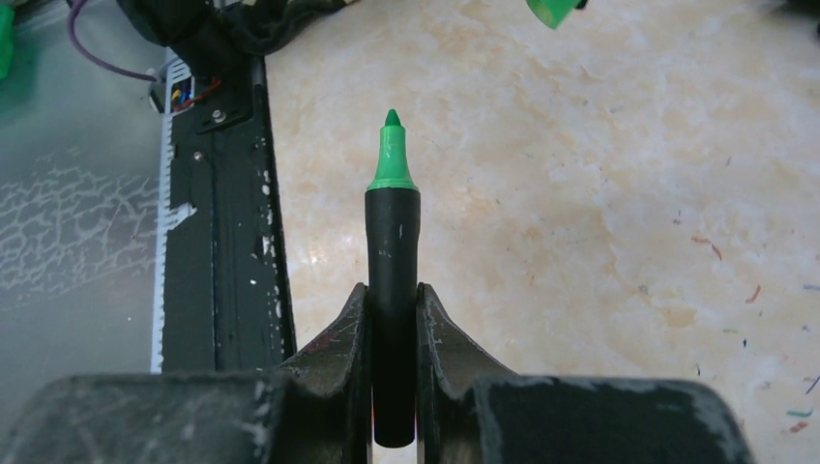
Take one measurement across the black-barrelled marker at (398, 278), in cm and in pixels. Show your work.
Real size ≈ 1.4 cm
Endpoints: (368, 278), (417, 278)
Apparent size = 417 − 368 = 49 px
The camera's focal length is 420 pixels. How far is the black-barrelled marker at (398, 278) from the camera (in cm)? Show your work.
Distance from the camera = focal length × real size / apparent size = 420 × 1.4 / 49 = 12.0 cm
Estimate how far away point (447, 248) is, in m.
0.340
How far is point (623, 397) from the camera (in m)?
0.034
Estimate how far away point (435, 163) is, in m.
0.374
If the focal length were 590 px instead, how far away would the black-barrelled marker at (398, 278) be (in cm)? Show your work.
Distance from the camera = focal length × real size / apparent size = 590 × 1.4 / 49 = 16.9 cm
